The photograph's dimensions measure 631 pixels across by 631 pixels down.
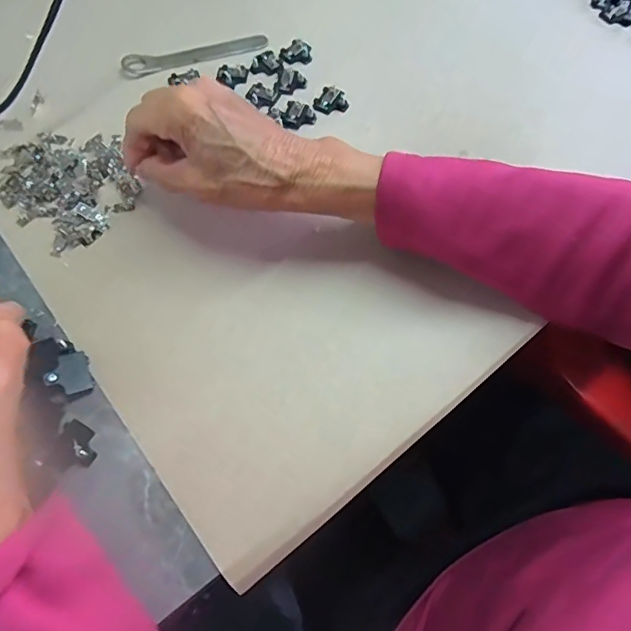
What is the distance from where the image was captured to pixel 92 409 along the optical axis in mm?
272

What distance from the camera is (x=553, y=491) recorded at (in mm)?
437

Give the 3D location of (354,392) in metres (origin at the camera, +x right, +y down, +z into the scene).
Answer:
(0.022, 0.044, 0.275)

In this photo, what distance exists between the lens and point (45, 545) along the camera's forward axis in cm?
18.3

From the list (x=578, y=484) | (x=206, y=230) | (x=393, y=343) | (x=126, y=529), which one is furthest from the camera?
(x=578, y=484)

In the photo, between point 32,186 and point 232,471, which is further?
point 32,186

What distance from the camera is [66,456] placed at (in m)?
0.260

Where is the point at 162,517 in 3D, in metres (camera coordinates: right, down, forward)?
(-0.078, 0.103, 0.247)

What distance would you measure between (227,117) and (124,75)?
0.183 meters

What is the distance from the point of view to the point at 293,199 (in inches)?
10.53

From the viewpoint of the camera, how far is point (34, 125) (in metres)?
0.363

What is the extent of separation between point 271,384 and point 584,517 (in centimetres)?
28.2

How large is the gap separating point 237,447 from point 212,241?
5.34 inches

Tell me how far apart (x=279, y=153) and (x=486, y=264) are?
12.7 cm

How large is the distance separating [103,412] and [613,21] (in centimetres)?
48.6

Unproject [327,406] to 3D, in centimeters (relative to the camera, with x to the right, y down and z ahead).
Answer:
(0.7, 5.1, 27.2)

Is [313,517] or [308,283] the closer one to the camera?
[313,517]

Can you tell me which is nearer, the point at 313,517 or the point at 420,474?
the point at 313,517

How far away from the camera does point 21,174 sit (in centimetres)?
34.1

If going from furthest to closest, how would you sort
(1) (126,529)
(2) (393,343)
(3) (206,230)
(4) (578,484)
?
(4) (578,484) → (3) (206,230) → (2) (393,343) → (1) (126,529)

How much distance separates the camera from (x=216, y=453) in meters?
0.256

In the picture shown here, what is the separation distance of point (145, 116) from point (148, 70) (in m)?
0.152

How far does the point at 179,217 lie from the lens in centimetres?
32.7
